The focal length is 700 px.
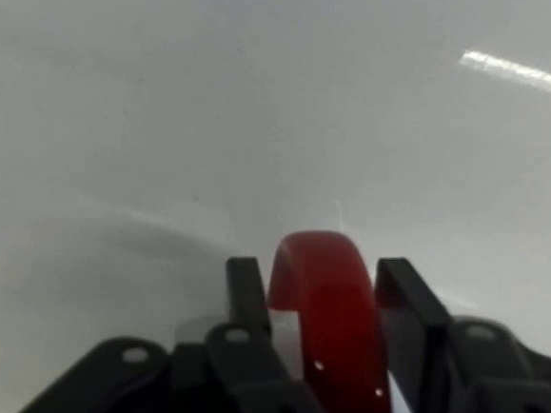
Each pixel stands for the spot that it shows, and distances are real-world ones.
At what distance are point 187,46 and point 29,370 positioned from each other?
0.124 m

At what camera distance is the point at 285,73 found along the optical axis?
0.200 meters

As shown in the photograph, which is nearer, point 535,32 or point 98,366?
point 98,366

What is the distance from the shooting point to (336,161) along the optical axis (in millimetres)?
212

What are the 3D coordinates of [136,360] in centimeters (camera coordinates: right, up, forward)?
(-2.3, -2.6, 11.5)

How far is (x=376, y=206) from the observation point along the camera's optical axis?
0.722 ft

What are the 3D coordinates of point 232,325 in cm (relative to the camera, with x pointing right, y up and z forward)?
(-0.8, -2.2, 12.9)

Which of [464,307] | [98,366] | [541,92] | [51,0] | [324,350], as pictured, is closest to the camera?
[98,366]

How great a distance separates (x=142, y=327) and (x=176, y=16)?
0.102m

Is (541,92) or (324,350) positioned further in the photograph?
(541,92)

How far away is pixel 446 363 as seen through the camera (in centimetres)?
12.8

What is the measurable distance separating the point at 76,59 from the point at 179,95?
3.1 centimetres

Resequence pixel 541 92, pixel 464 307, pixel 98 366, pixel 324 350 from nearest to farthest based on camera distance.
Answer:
pixel 98 366, pixel 324 350, pixel 541 92, pixel 464 307

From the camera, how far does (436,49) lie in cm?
20.2

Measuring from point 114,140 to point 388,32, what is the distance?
8.3cm

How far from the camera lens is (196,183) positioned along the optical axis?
8.28 inches

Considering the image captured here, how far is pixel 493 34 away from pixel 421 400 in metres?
0.109

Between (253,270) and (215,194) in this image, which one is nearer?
(253,270)

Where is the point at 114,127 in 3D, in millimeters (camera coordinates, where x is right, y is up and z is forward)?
(-47, 23, 200)

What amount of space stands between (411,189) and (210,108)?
2.61 inches

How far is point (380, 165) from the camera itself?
8.44 inches

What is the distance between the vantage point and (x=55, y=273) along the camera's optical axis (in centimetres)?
21.8

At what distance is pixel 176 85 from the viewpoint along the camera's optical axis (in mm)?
197
